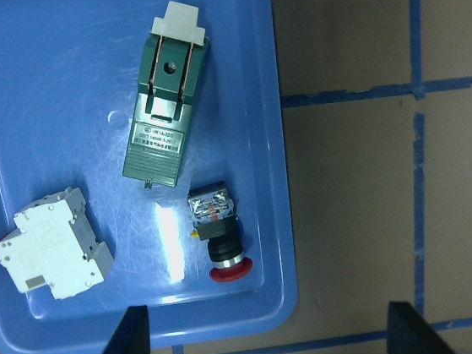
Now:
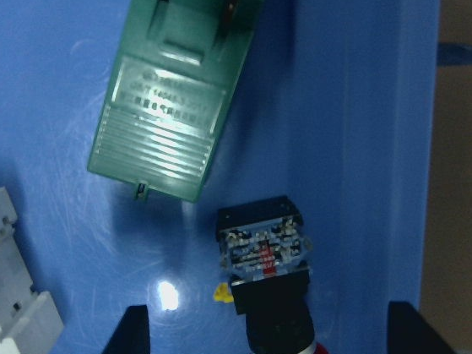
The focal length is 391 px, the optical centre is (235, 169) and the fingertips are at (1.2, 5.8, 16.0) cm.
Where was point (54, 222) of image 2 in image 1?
[105, 204]
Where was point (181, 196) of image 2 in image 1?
[167, 184]
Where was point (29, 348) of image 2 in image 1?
[101, 265]
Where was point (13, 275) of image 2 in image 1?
[87, 232]
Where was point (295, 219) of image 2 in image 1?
[224, 191]
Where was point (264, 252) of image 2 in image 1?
[210, 208]
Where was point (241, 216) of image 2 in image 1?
[199, 192]
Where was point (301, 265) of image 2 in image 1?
[229, 214]
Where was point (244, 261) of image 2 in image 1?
[201, 214]
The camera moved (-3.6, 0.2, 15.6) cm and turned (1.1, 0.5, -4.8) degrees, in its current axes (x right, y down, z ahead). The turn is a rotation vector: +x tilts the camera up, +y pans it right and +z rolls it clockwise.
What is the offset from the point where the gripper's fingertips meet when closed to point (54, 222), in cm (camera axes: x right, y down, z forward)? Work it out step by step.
Match in image 1: (105, 204)
Lens distortion: small
Corrected for the turn = (105, 204) rotated by (-1.1, -0.5, 4.8) degrees = (98, 200)
Disparity in x = 98 − 54 = 44 px
Pixels from centre = 98 − 235 = -137 px
Depth = (focal length × move right − pixels from centre × move ahead) ÷ disparity = (391 × (-3.6) − (-137) × 15.6) ÷ 44 = (-1407.6 − (-2137.2)) ÷ 44 = 729.6 ÷ 44 = 16.6 cm
Right of the camera = (x − centre x) × depth ÷ focal length = (54 − 235) × 16.6 ÷ 391 = -7.7 cm
Down from the camera = (y − centre y) × depth ÷ focal length = (222 − 169) × 16.6 ÷ 391 = 2.3 cm
From the fingertips = (right, down, depth) − fingertips = (-7.7, 2.3, 16.6) − (1.2, 5.8, 16.0) = (-8.9, -3.5, 0.6) cm
Between the fingers? no
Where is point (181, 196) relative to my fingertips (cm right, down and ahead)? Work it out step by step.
Match in image 1: (167, 184)
Lens distortion: small, but the point shifts too little to triangulate reliably
Depth by eye ≈ 14.3 cm
Right of the camera = (x − centre x) × depth ÷ focal length = (181 − 235) × 14.3 ÷ 391 = -2.0 cm
Down from the camera = (y − centre y) × depth ÷ focal length = (196 − 169) × 14.3 ÷ 391 = 1.0 cm
From the fingertips = (right, down, depth) − fingertips = (-2.0, 1.0, 14.3) − (1.2, 5.8, 16.0) = (-3.2, -4.8, -1.7) cm
Between the fingers? no
